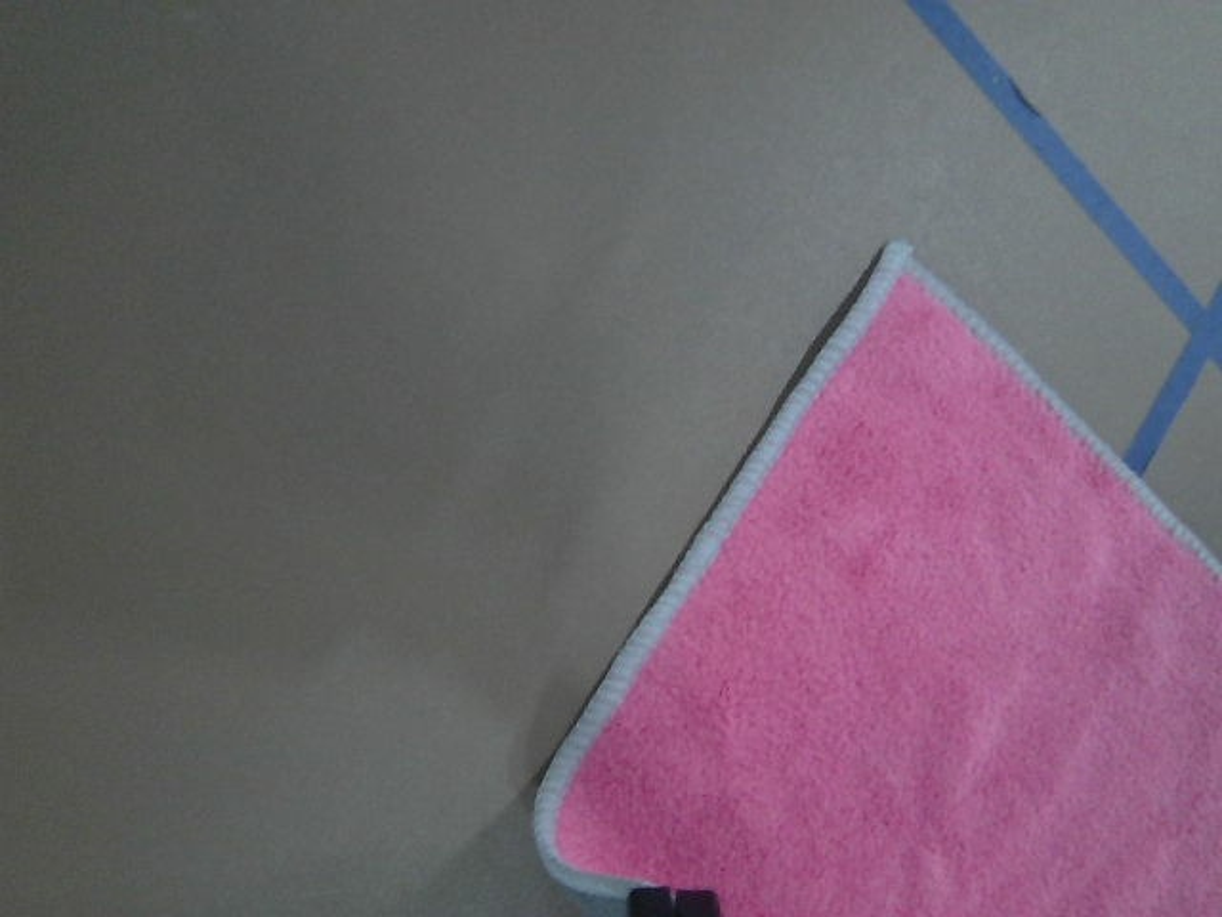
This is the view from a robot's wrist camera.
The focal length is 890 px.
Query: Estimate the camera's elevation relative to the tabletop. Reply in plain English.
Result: The camera is at 20.3 cm.
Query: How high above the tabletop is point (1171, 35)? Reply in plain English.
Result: Its height is 0.0 cm.
